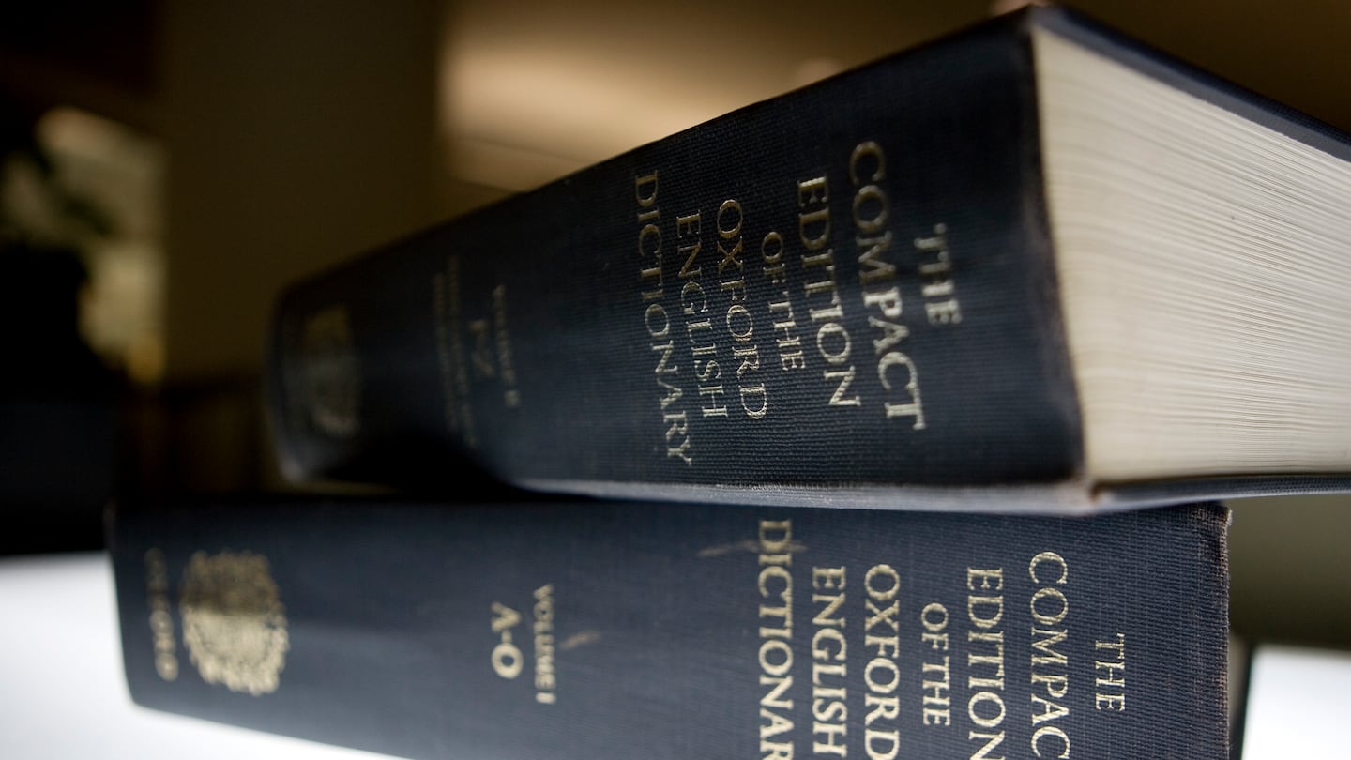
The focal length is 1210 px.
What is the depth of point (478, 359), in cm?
41.4
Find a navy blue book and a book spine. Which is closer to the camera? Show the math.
Navy blue book: at (677, 628), depth ≈ 37.5 cm
Book spine: at (721, 306), depth ≈ 31.8 cm
Compare the depths: 31.8 < 37.5
Closer to the camera: book spine
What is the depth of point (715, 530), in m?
0.373
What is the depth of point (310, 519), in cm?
44.7
